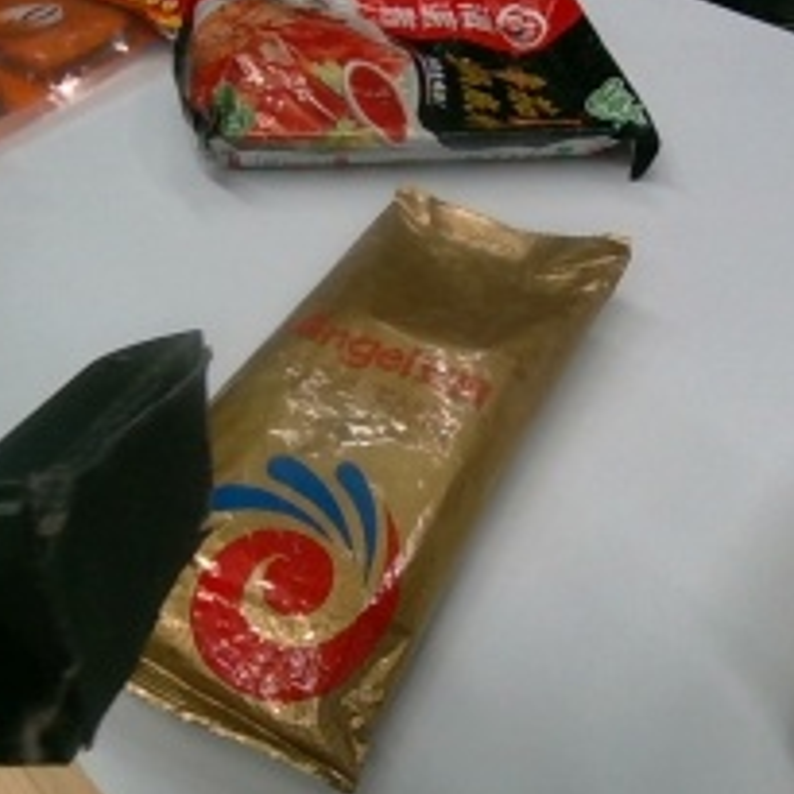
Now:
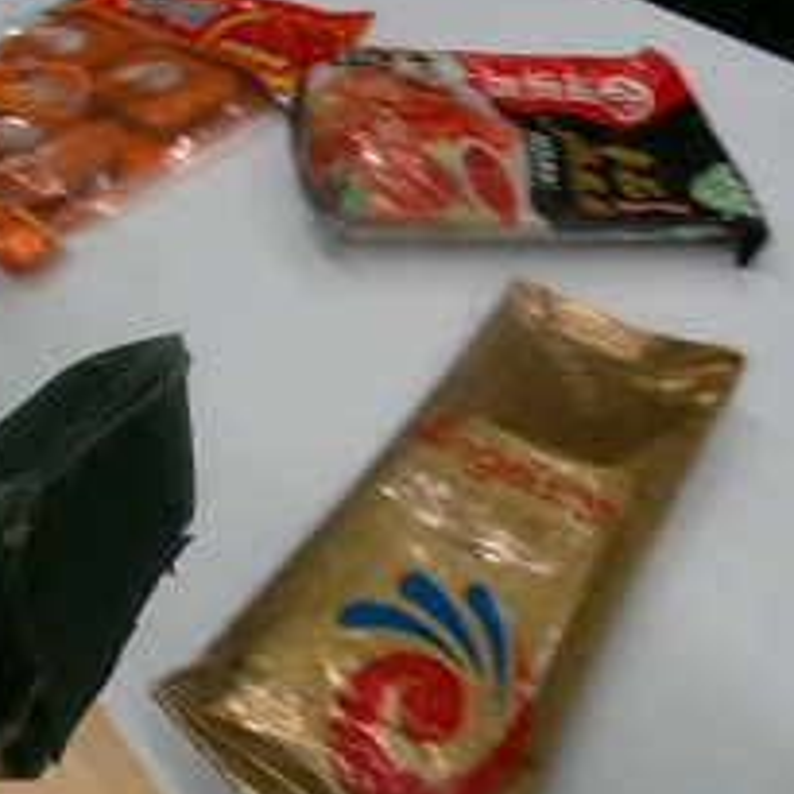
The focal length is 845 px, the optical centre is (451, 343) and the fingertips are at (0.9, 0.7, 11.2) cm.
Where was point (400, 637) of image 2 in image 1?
[267, 516]
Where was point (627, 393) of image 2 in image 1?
[511, 288]
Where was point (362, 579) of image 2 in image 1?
[231, 464]
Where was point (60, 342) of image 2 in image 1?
out of view
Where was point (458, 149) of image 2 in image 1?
[346, 70]
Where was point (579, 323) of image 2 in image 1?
[466, 228]
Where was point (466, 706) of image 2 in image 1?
[334, 577]
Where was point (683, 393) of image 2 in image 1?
[567, 284]
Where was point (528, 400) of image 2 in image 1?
[409, 295]
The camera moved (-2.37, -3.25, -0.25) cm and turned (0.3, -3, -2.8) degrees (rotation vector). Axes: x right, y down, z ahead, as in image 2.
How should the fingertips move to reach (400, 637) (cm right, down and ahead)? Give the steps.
Same point in image 1: (267, 516)
Lens distortion: small
Without the rotation = (267, 516) rotated by (-0.3, 3, 2.8) degrees = (304, 511)
Disparity in y = 511 - 637 = -126 px
Pixels from centre = 511 - 343 = 168 px
Depth = (focal length * move down - pixels from centre * move ahead) / disparity = (845 * (-3.25) - 168 * (-0.25)) / (-126) = (-2746.25 - (-42)) / (-126) = -2704.25 / (-126) = 21.5 cm
Right of the camera = (x - centre x) * depth / focal length = (400 - 451) * 21.5 / 845 = -1.3 cm
Down from the camera = (y - centre y) * depth / focal length = (637 - 343) * 21.5 / 845 = 7.5 cm
Offset = (right, down, depth) - fingertips = (-1.3, 7.5, 21.5) - (0.9, 0.7, 11.2) = (-2.2, 6.8, 10.3) cm
Would the fingertips close on that exact spot? no
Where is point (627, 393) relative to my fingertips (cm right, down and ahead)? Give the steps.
Same point in image 1: (511, 288)
Lens distortion: small
Without the rotation = (511, 288) rotated by (-0.3, 3, 2.8) degrees = (558, 296)
Disparity in y = 296 - 393 = -97 px
Pixels from centre = 296 - 343 = -47 px
Depth = (focal length * move down - pixels from centre * move ahead) / disparity = (845 * (-3.25) - (-47) * (-0.25)) / (-97) = (-2746.25 - 11.75) / (-97) = -2758 / (-97) = 28.4 cm
Right of the camera = (x - centre x) * depth / focal length = (627 - 451) * 28.4 / 845 = 5.9 cm
Down from the camera = (y - centre y) * depth / focal length = (393 - 343) * 28.4 / 845 = 1.7 cm
Offset = (right, down, depth) - fingertips = (5.9, 1.7, 28.4) - (0.9, 0.7, 11.2) = (5.0, 1.0, 17.2) cm
Would the fingertips close on that exact spot? no
